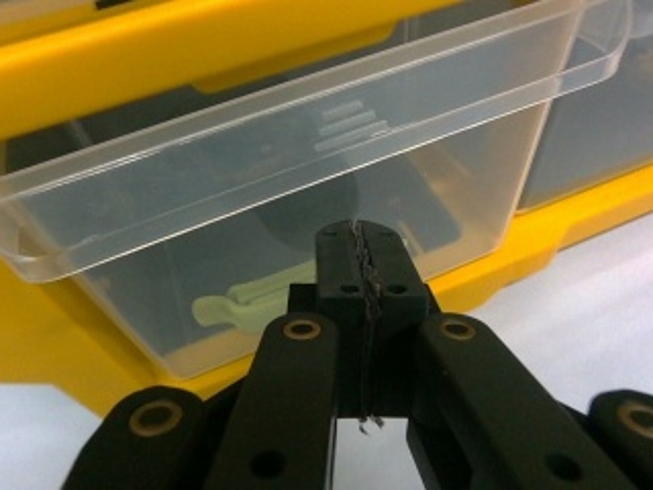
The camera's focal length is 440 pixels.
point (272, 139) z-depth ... 8 cm
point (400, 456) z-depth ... 13 cm
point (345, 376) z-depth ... 8 cm
